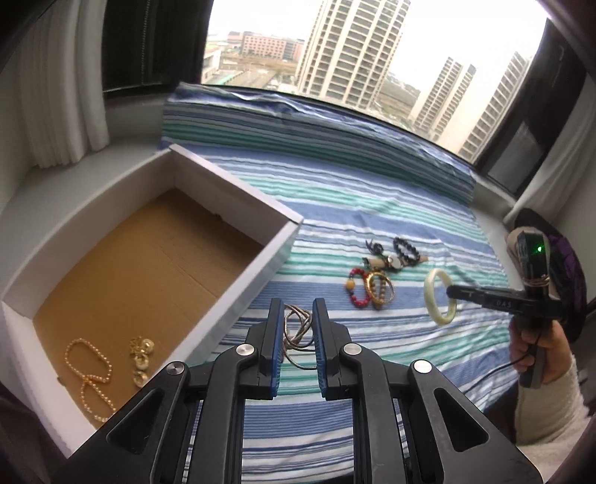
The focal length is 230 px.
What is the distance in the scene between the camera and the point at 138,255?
33.5cm

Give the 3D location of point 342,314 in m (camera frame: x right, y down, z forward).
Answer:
(0.079, 0.116, 0.375)

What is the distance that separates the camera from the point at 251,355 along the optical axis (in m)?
0.07

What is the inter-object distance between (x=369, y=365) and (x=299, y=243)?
0.38 metres

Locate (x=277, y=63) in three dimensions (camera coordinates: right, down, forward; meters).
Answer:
(-0.058, -0.586, 0.564)

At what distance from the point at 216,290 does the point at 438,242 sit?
22.73 inches

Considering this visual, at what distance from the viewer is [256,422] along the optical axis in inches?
9.53

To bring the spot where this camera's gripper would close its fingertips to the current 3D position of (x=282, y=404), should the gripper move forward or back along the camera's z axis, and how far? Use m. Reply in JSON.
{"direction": "forward", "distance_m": 0.135}

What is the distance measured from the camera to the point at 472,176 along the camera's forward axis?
2.432ft

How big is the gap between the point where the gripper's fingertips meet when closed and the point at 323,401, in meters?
0.25

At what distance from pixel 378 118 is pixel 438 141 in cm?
31.7

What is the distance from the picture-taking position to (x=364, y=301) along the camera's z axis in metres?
0.40

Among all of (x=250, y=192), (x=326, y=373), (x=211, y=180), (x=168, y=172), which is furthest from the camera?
(x=168, y=172)

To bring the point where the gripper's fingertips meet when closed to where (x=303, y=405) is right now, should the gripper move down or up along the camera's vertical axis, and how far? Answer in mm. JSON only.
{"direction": "down", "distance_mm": 192}

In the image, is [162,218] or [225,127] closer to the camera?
[162,218]

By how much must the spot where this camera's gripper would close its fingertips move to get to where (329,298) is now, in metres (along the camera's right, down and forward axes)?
(0.059, 0.055, 0.258)

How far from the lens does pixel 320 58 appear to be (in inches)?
21.93

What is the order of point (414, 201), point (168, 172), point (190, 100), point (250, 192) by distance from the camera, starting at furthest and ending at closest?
point (414, 201), point (190, 100), point (168, 172), point (250, 192)

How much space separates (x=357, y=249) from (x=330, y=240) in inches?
2.38

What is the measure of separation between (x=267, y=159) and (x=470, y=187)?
841mm

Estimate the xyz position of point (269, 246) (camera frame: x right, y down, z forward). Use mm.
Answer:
(-34, 0, 300)

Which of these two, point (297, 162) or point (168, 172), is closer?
point (168, 172)

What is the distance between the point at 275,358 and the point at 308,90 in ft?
2.63

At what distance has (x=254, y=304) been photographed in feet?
1.14

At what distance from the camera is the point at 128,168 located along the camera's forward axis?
1.498ft

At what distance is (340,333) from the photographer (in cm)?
8.8

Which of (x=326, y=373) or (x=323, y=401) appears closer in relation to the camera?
(x=326, y=373)
